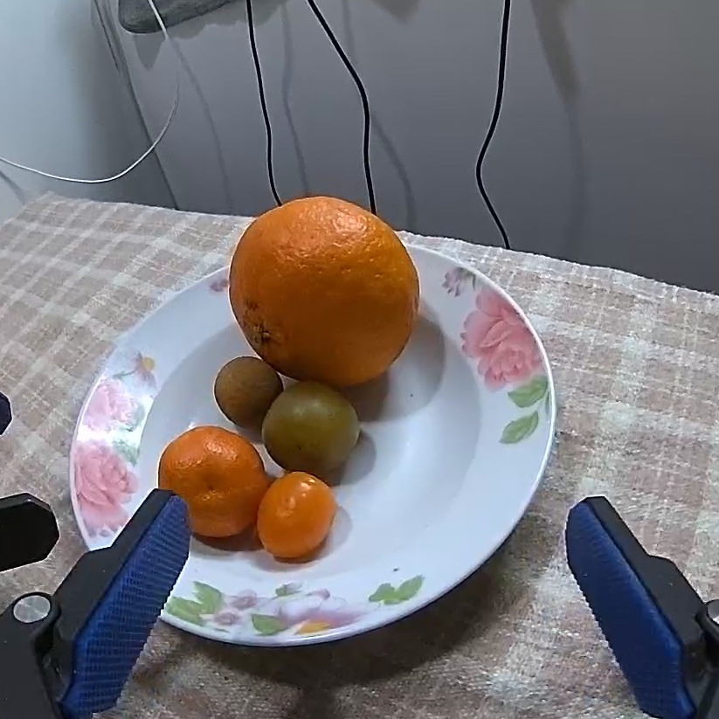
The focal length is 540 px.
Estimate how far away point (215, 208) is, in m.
0.630
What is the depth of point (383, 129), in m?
0.454
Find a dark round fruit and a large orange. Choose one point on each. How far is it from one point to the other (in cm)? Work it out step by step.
Dark round fruit: at (309, 424), depth ≈ 17.8 cm
Large orange: at (324, 282), depth ≈ 17.3 cm
Difference across the image ≈ 4.7 cm
Depth difference = 17.8 - 17.3 = 0.5 cm
Distance = sqrt(difference across the image^2 + depth difference^2) = sqrt(4.7^2 + 0.5^2) = 4.7 cm
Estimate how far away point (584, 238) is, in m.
0.439
